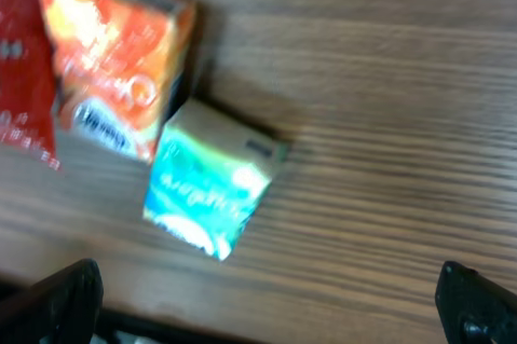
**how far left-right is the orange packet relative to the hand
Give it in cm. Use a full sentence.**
Lining my fingers up with the orange packet takes a sideways move of 5.4 cm left.

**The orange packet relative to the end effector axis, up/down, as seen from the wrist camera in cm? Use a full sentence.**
In the gripper's frame, the orange packet's up/down displacement from the approach line is 6.0 cm up.

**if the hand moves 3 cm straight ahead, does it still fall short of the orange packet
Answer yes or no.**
yes

